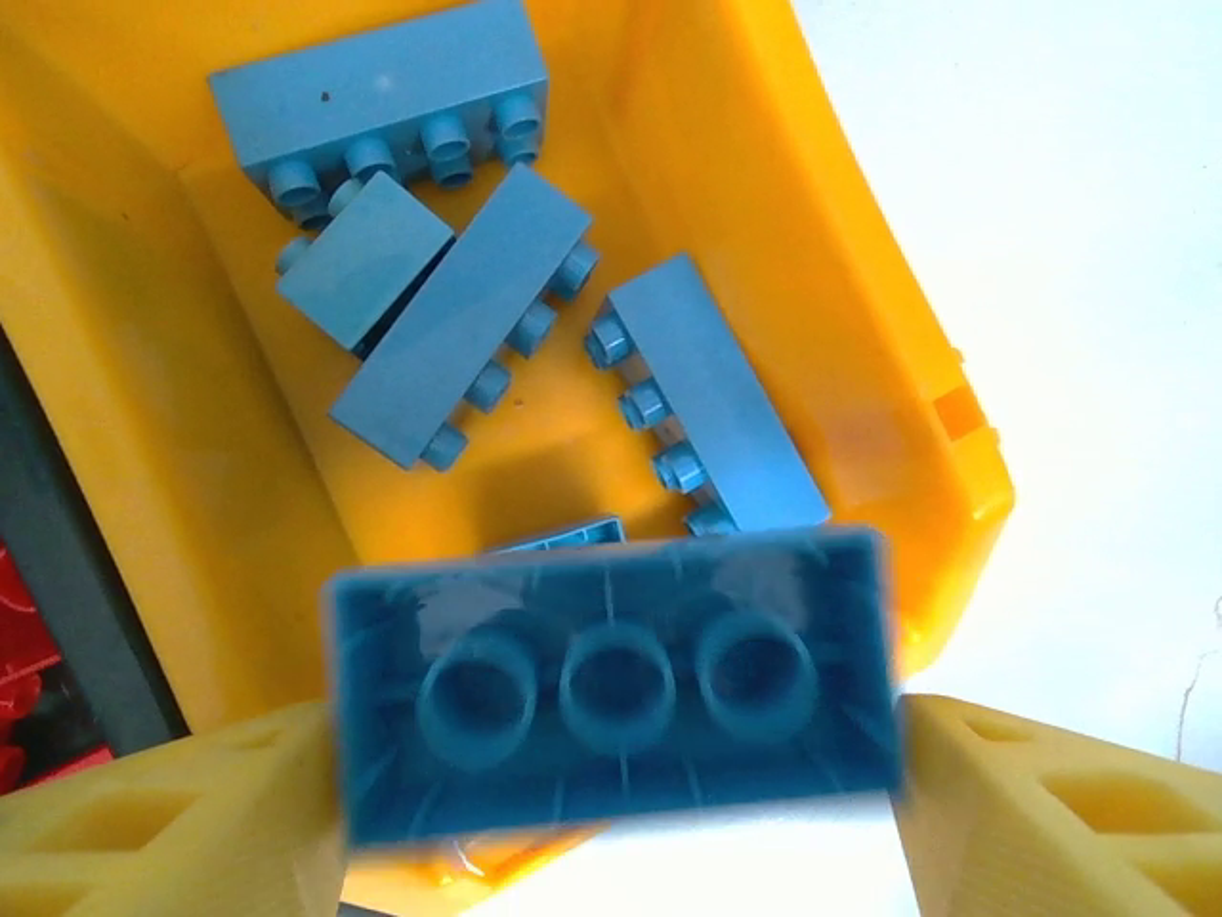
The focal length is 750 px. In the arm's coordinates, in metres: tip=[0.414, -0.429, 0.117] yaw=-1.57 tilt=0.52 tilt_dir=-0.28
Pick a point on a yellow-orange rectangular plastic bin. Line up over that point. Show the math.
Yellow-orange rectangular plastic bin: pixel (745, 172)
Going straight down, the gripper lands at: (624, 737)
Error right in the picture ≈ 0.028 m
Error up in the picture ≈ 0.086 m
Picture right, in the arm's axes = (cos(yaw), sin(yaw)) = (cos(-1.57), sin(-1.57)) = (0.001, -1.000)
Picture up, in the arm's axes = (-sin(yaw), cos(yaw)) = (1.000, 0.001)
Move = error right × picture right + error up × picture up = 0.028 × (0.001, -1.000) + 0.086 × (1.000, 0.001) = (0.086, -0.028) m
Goal = tip + move = (0.414, -0.429) + (0.086, -0.028) = (0.500, -0.457) m
Length of the move = √(0.086² + (-0.028)²) = 0.090 m
Lined up already (within 0.02 m)? 0.090 ≥ 0.02, so no
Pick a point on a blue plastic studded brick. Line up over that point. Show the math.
Blue plastic studded brick: pixel (611, 698)
Going straight down, the gripper lands at: (624, 737)
Error right in the picture ≈ -0.003 m
Error up in the picture ≈ 0.007 m
Picture right, in the arm's axes = (cos(yaw), sin(yaw)) = (cos(-1.57), sin(-1.57)) = (0.001, -1.000)
Picture up, in the arm's axes = (-sin(yaw), cos(yaw)) = (1.000, 0.001)
Move = error right × picture right + error up × picture up = -0.003 × (0.001, -1.000) + 0.007 × (1.000, 0.001) = (0.007, 0.003) m
Goal = tip + move = (0.414, -0.429) + (0.007, 0.003) = (0.421, -0.426) m
Length of the move = √(0.007² + 0.003²) = 0.008 m
Lined up already (within 0.02 m)? 0.008 < 0.02, so yes
